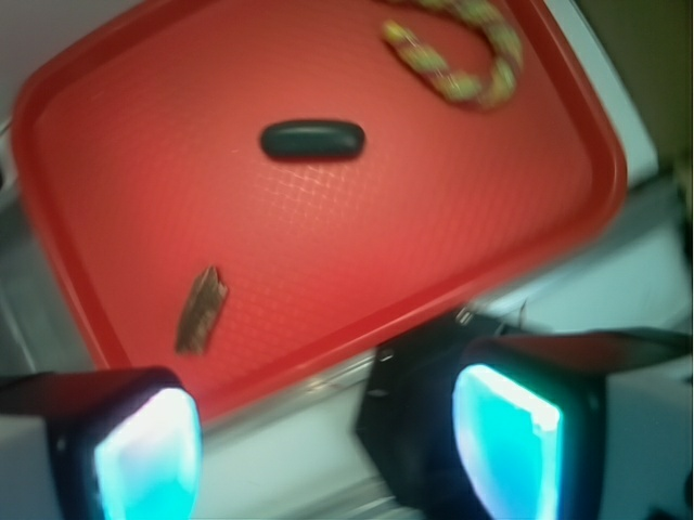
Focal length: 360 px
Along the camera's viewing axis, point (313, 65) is 25 cm out.
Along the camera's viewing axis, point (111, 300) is 27 cm out.
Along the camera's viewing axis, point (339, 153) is 24 cm out.
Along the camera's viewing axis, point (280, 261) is 26 cm out.
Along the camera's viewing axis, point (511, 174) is 25 cm out.
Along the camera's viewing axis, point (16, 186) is 27 cm out.
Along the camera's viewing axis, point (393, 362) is 24 cm out.
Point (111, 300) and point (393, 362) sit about 21 cm from each other.
